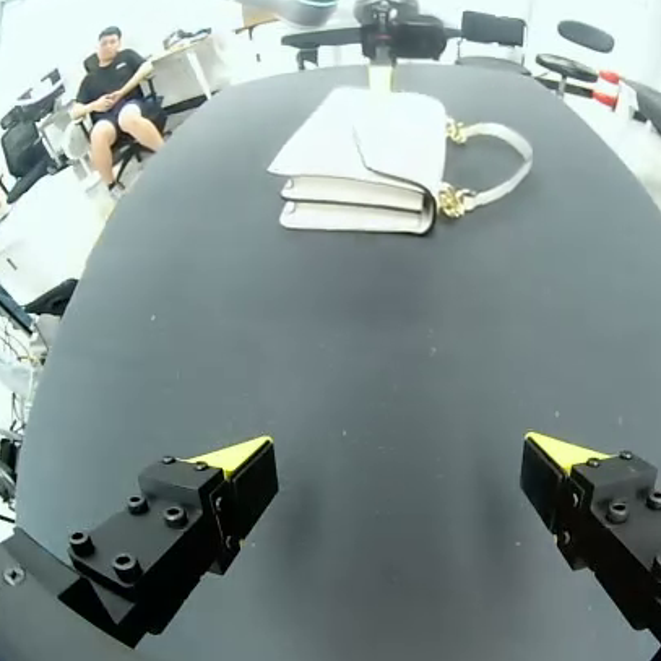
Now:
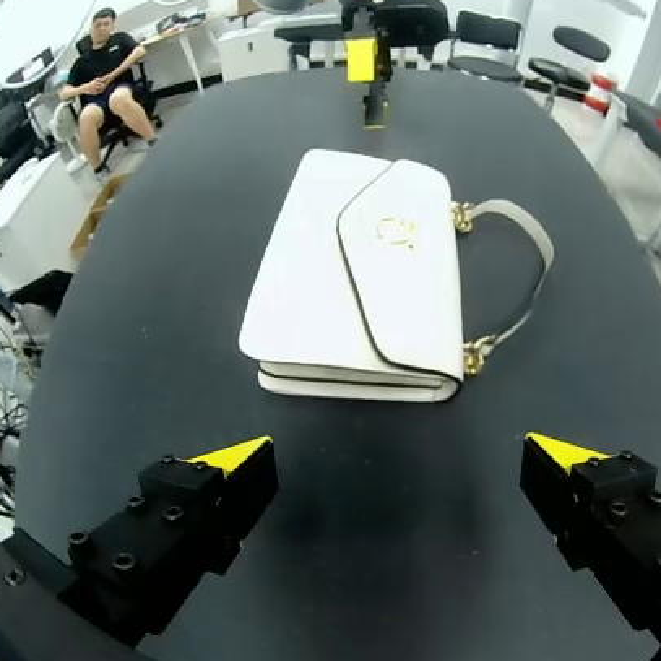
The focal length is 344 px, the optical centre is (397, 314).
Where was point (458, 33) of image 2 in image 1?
[464, 32]
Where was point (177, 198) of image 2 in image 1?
[184, 192]
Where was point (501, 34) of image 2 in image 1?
[506, 32]
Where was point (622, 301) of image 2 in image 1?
[652, 273]
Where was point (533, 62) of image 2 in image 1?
[540, 57]
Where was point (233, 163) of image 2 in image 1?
[240, 155]
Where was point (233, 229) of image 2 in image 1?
[239, 216]
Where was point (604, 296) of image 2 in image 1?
[633, 268]
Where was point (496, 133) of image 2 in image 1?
[507, 116]
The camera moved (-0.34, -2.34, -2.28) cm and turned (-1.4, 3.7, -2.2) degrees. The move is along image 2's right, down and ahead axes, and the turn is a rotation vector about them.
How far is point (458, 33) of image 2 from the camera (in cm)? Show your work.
Match in image 1: (464, 32)
Lens distortion: too large to triangulate
Depth ≈ 122.7 cm
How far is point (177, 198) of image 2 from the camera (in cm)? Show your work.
Match in image 1: (184, 192)
Lens distortion: too large to triangulate
Depth ≈ 32.9 cm
